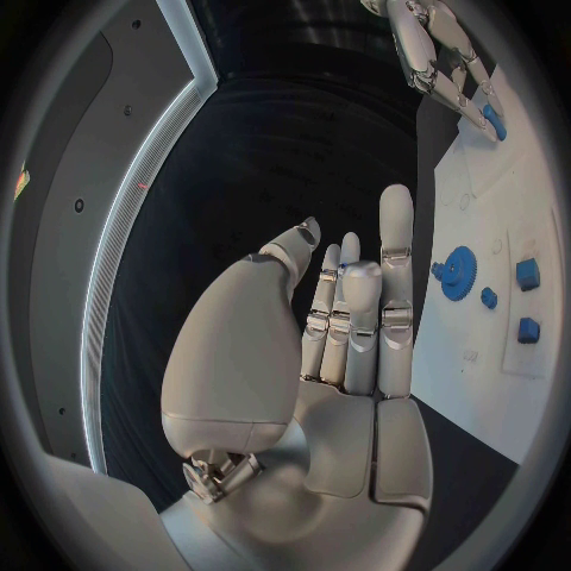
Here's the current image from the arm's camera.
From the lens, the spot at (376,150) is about 23 in away.
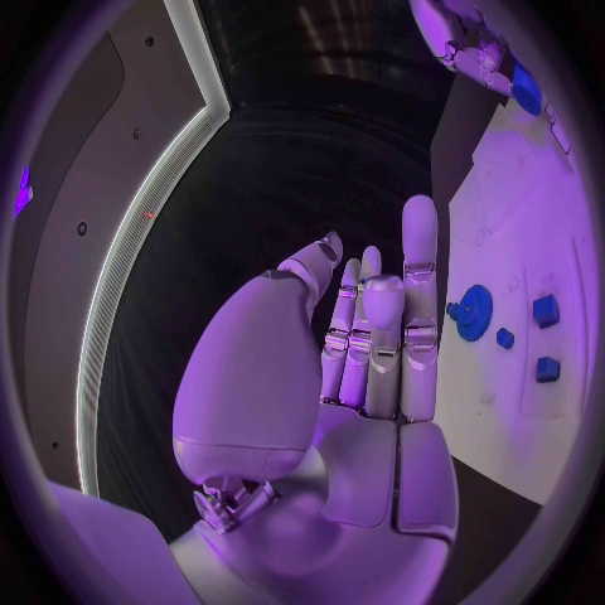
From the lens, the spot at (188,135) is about 40 in away.
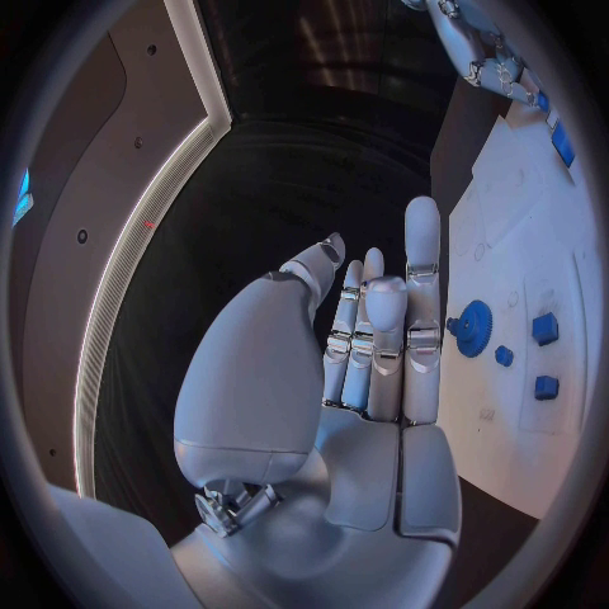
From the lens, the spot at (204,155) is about 47 in away.
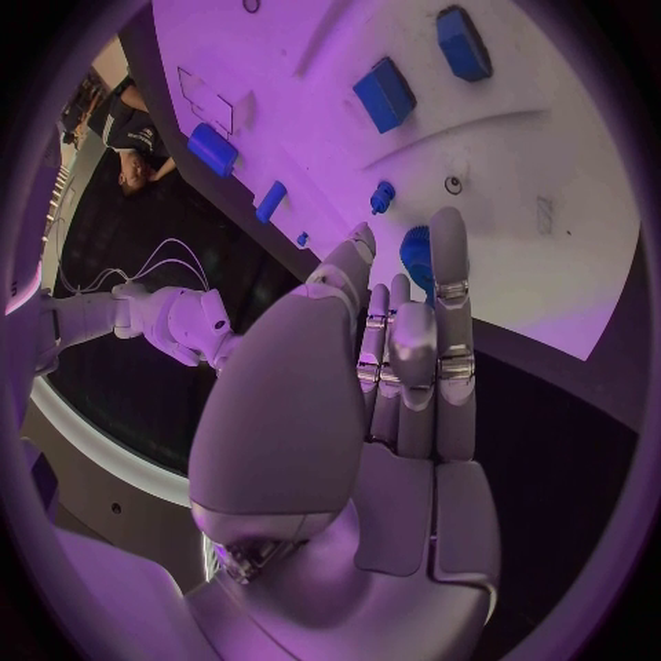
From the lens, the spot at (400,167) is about 4 in away.
